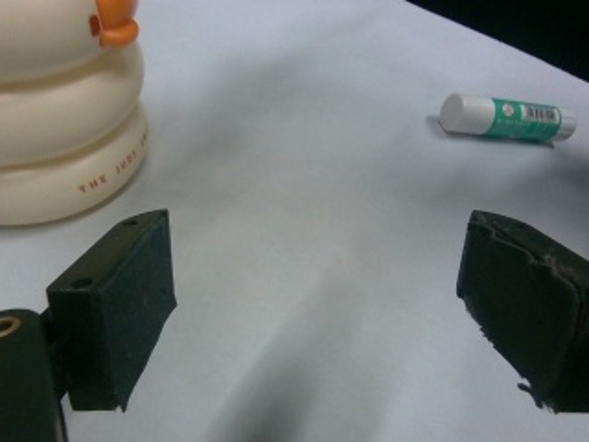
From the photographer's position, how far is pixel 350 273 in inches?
7.37

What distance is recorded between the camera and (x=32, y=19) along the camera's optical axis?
10.6cm

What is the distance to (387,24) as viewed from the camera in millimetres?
388

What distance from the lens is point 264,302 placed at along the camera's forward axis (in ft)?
0.55

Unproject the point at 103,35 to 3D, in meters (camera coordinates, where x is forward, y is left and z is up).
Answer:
(0.124, 0.060, 0.059)

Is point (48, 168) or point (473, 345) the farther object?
point (473, 345)

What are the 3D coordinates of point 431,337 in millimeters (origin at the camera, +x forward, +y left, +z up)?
(175, -59, -51)

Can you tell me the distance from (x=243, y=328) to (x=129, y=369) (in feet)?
0.28

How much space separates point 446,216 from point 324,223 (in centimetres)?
7.4

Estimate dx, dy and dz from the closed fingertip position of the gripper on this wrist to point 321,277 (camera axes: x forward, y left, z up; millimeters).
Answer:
(68, -7, -18)

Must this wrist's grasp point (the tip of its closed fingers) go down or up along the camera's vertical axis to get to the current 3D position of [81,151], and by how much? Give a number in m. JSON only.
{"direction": "up", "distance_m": 0.034}

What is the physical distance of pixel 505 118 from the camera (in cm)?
27.7

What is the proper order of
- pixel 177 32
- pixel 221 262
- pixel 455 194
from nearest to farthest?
pixel 221 262 < pixel 455 194 < pixel 177 32

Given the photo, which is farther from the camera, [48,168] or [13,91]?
[48,168]

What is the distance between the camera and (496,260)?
8.7cm

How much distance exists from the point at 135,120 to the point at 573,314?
6.60 inches

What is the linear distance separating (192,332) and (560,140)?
0.30 meters

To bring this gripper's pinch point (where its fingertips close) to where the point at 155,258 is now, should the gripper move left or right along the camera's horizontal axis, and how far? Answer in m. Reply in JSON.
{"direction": "left", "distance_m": 0.036}

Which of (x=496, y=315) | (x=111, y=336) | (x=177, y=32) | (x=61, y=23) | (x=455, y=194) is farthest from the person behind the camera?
(x=177, y=32)

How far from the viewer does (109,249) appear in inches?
3.04

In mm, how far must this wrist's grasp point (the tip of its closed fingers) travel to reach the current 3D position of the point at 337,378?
67

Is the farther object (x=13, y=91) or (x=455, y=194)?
(x=455, y=194)

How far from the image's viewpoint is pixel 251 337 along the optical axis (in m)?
0.16

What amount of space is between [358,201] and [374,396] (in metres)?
0.10

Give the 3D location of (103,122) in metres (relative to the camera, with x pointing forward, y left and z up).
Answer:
(0.147, 0.071, 0.037)

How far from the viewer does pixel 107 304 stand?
2.55 inches

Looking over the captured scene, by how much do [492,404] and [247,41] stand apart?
0.28m
